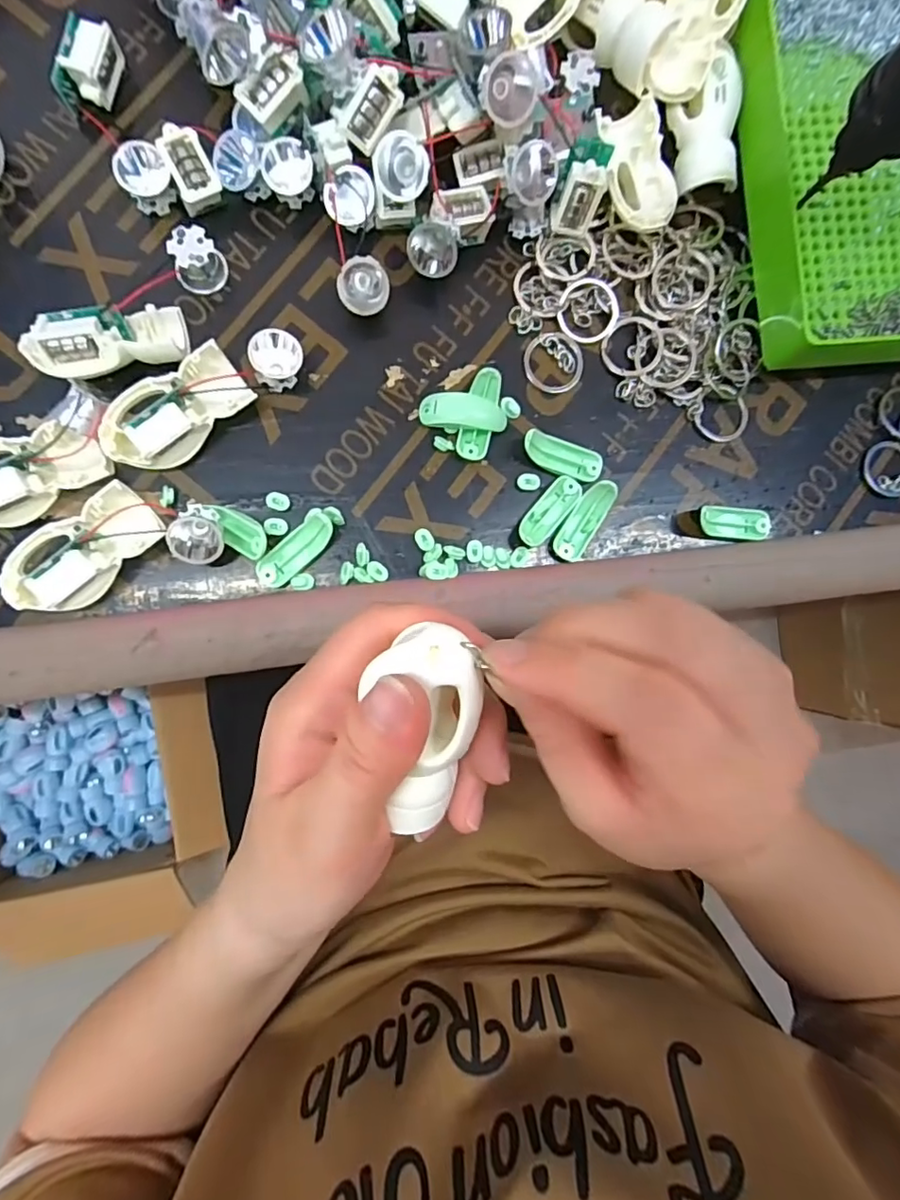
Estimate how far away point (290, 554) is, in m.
0.26
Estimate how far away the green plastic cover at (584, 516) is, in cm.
27.1
